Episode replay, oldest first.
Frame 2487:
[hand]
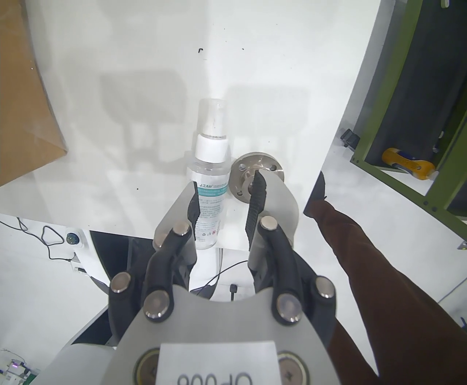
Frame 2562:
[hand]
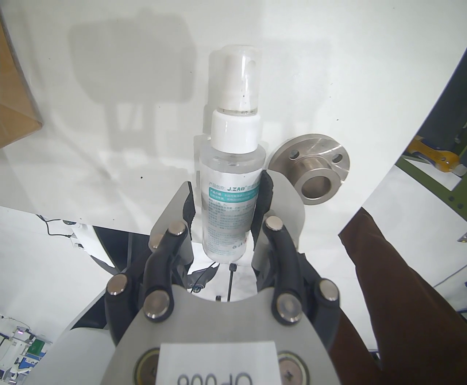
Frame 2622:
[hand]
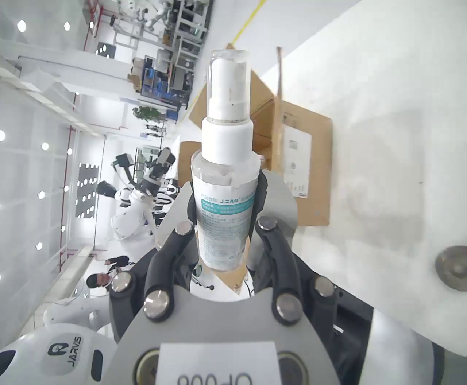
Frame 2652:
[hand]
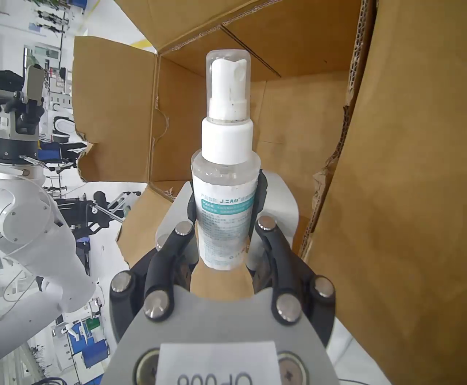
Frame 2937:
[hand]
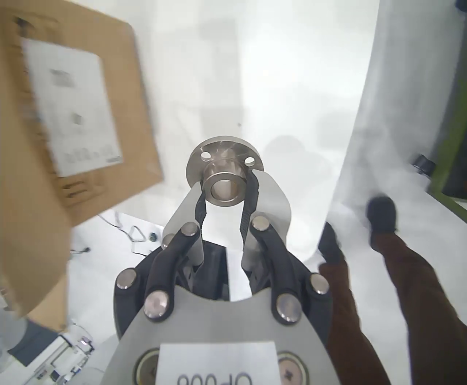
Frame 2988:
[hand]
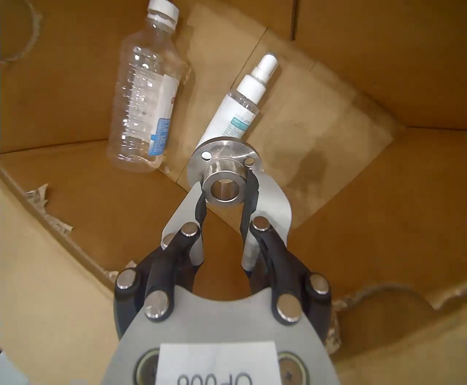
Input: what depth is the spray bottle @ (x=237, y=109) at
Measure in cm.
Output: 17.4 centimeters
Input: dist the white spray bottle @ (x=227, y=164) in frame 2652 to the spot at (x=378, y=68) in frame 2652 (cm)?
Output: 10.5 centimeters
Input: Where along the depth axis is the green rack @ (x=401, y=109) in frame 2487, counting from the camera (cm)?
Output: 57.7 centimeters
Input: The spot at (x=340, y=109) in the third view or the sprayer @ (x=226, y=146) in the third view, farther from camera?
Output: The spot at (x=340, y=109) in the third view
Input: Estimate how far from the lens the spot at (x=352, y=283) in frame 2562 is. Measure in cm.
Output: 126.1 centimeters
